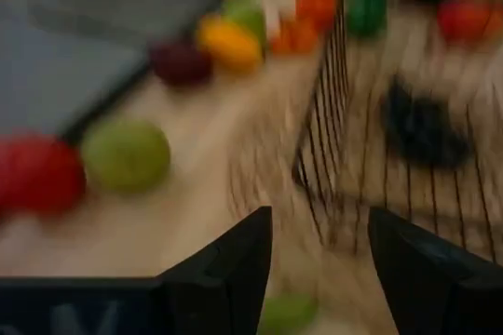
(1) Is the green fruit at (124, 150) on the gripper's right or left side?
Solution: Left.
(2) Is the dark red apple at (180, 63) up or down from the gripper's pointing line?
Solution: Up.
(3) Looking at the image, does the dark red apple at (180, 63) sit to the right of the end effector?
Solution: No.
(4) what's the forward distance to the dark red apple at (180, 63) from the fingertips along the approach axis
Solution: 31.7 centimeters.
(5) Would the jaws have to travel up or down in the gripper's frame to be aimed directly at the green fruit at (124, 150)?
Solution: Down.
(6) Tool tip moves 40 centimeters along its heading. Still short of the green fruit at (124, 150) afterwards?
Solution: No.
